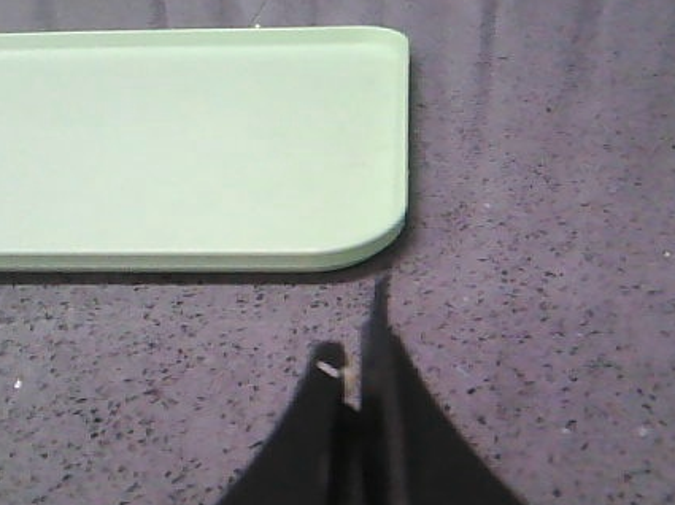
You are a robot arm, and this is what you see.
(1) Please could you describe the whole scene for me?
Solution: A pale green, rounded-corner tray with nothing in it lies on a purplish-grey surface covered in dark specks. The tray runs off the left edge of the view, and a blurry dark gripper points up from the bottom. The right side of the surface is bare.
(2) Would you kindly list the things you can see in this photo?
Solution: I can see a pale green tray, a speckled purplish-grey surface and a dark gripper.
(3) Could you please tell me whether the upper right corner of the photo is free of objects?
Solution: Yes, only the bare surface is visible there.
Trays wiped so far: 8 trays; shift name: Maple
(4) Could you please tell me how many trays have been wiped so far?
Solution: 8 trays
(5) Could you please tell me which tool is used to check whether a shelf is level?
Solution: A spirit level
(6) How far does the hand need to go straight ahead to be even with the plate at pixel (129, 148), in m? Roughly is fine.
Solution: About 0.26 m.
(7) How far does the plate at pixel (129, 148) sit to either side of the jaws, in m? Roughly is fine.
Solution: It's 0.11 m to the left.
